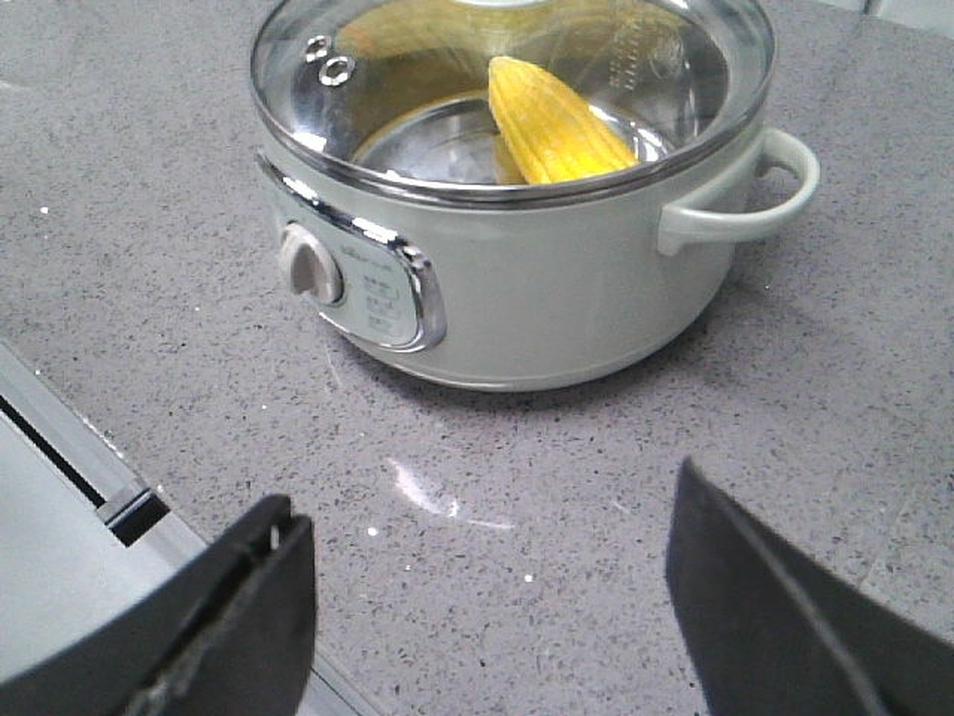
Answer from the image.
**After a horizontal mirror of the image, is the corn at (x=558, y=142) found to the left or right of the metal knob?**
Left

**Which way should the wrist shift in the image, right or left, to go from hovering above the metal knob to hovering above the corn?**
Right

